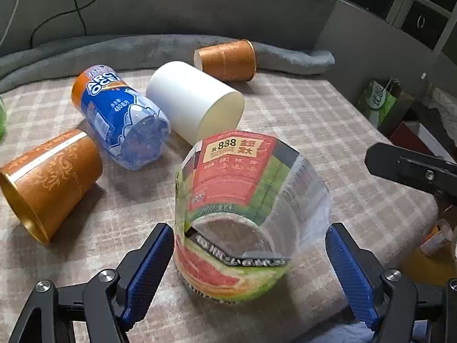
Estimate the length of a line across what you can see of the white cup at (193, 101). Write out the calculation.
True size ≈ 6.7 cm
Edges: (176, 133), (208, 75)
Size in the image = √((208 − 176)² + (133 − 75)²) = 66 px
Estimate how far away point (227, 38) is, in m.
0.388
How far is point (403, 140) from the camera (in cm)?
66.0
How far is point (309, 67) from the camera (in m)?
0.462
